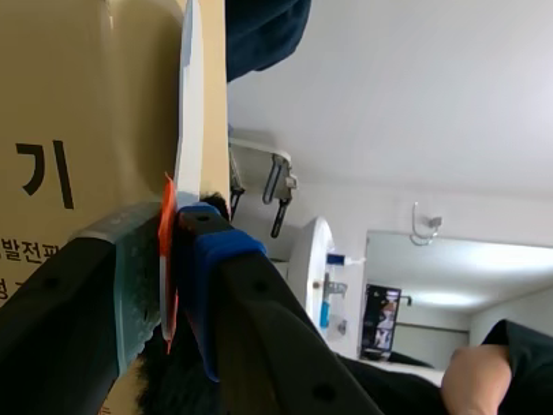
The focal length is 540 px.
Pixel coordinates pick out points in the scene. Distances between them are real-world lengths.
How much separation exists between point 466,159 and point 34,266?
2.119 meters

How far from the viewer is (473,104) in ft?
5.715

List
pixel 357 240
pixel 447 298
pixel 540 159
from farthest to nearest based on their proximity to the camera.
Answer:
1. pixel 447 298
2. pixel 357 240
3. pixel 540 159

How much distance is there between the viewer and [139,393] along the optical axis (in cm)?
16.6

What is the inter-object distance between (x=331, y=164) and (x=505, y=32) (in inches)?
41.29

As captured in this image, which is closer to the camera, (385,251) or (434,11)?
(434,11)

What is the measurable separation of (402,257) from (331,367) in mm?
2752

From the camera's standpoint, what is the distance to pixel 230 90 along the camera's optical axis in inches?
73.64

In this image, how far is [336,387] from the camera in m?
0.068

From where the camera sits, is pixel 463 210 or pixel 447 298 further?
pixel 447 298

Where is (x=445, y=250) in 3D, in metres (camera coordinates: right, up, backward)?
(0.782, -0.201, -2.571)

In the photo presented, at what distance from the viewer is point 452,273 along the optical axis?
2820mm

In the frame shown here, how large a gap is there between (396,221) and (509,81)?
103.8 cm

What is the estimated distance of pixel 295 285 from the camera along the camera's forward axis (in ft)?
7.611

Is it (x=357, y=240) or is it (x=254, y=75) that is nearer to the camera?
(x=254, y=75)

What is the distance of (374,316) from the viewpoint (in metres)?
3.030

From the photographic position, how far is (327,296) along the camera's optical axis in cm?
257.2

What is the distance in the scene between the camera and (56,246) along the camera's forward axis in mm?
152

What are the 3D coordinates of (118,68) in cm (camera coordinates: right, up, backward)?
(-3.9, 3.4, -12.8)

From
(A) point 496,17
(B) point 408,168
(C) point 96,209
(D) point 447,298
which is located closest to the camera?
(C) point 96,209

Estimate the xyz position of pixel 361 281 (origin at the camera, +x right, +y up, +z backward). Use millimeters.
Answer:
(393, -352, -2571)

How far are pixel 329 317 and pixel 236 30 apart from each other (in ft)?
7.047

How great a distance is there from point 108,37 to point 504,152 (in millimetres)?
2087
